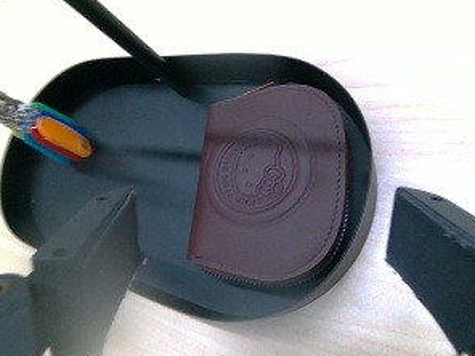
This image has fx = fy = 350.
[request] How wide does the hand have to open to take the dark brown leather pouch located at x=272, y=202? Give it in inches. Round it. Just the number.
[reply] 3
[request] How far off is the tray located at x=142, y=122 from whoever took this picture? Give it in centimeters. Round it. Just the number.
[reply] 27
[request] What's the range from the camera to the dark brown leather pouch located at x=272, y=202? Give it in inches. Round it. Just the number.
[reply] 7
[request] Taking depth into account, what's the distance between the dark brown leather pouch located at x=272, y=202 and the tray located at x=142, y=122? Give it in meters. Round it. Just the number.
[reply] 0.14
